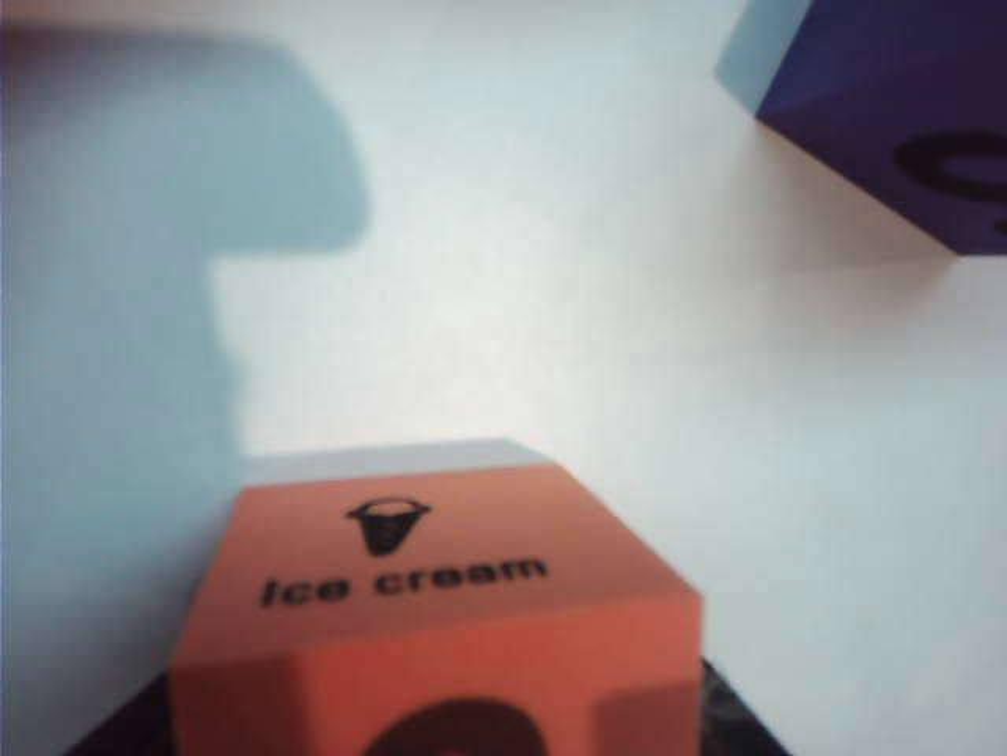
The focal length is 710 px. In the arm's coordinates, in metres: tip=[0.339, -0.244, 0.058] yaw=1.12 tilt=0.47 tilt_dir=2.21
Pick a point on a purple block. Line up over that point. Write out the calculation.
Purple block: at (889, 87)
Where the gripper would land: (427, 598)
Error right in the image: about 0.054 m
Error up in the image: about 0.077 m
Image right, in the arm's axes = (cos(yaw), sin(yaw)) = (cos(1.12), sin(1.12)) = (0.436, 0.900)
Image up, in the arm's axes = (-sin(yaw), cos(yaw)) = (-0.900, 0.436)
Move = error right * image right + error up * image up = 0.054 * (0.436, 0.900) + 0.077 * (-0.900, 0.436) = (-0.046, 0.082) m
Goal = tip + move = (0.339, -0.244) + (-0.046, 0.082) = (0.293, -0.162) m
Distance to move = sqrt((-0.046)^2 + 0.082^2) = 0.094 m
Lined up before moving (within 0.02 m)? 0.094 >= 0.02, so no
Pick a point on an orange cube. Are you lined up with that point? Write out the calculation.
Orange cube: at (460, 613)
Where the gripper would land: (427, 598)
Error right in the image: about -0.003 m
Error up in the image: about 0.020 m, ignoring height (the point only appears below the landing spot because of the viewpoint)
Image right, in the arm's axes = (cos(yaw), sin(yaw)) = (cos(1.12), sin(1.12)) = (0.436, 0.900)
Image up, in the arm's axes = (-sin(yaw), cos(yaw)) = (-0.900, 0.436)
Move = error right * image right + error up * image up = -0.003 * (0.436, 0.900) + 0.020 * (-0.900, 0.436) = (-0.019, 0.006) m
Goal = tip + move = (0.339, -0.244) + (-0.019, 0.006) = (0.320, -0.238) m
Distance to move = sqrt((-0.019)^2 + 0.006^2) = 0.01992 m
Lined up (within 0.02 m)? 0.01992 < 0.02, so yes
